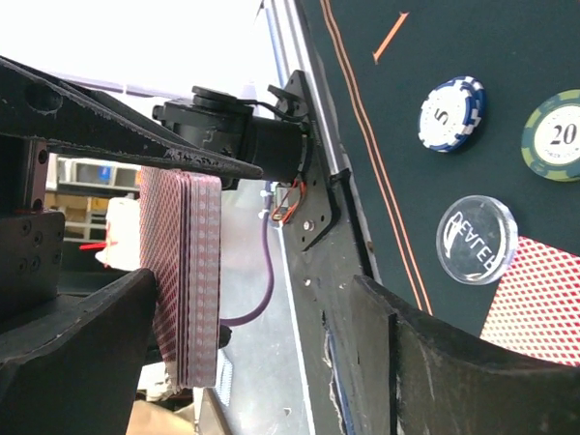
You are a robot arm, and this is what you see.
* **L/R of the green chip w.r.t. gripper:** right
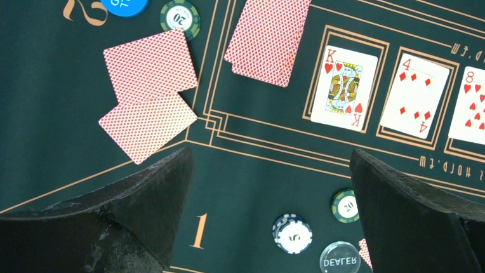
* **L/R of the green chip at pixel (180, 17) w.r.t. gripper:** left
